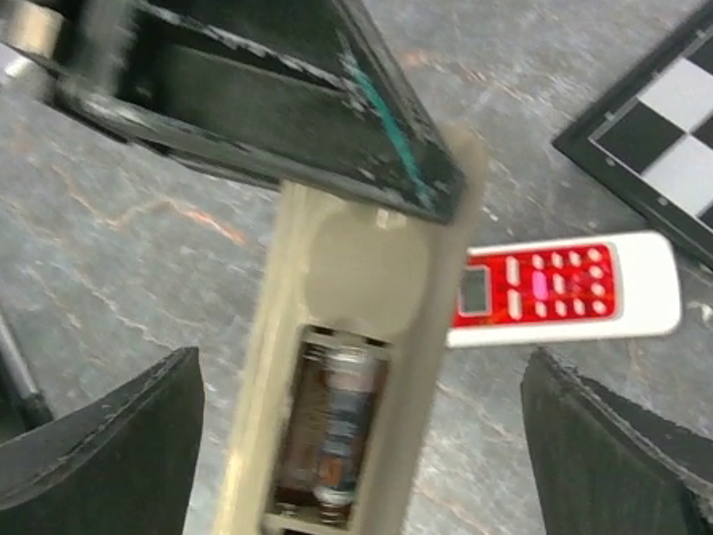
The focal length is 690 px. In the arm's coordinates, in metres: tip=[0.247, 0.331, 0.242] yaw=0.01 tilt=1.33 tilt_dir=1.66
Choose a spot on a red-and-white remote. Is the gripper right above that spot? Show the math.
Red-and-white remote: at (579, 289)
Spot straight below the gripper: (390, 387)
Error right in the picture ≈ 0.050 m
Error up in the picture ≈ 0.099 m
Picture right, in the arm's axes = (cos(yaw), sin(yaw)) = (cos(0.01), sin(0.01)) = (1.000, 0.010)
Picture up, in the arm's axes = (-sin(yaw), cos(yaw)) = (-0.010, 1.000)
Move = error right × picture right + error up × picture up = 0.050 × (1.000, 0.010) + 0.099 × (-0.010, 1.000) = (0.049, 0.100) m
Target = tip + move = (0.247, 0.331) + (0.049, 0.100) = (0.296, 0.431) m
Distance to move = √(0.049² + 0.100²) = 0.111 m
Lined up (within 0.02 m)? 0.111 ≥ 0.02, so no
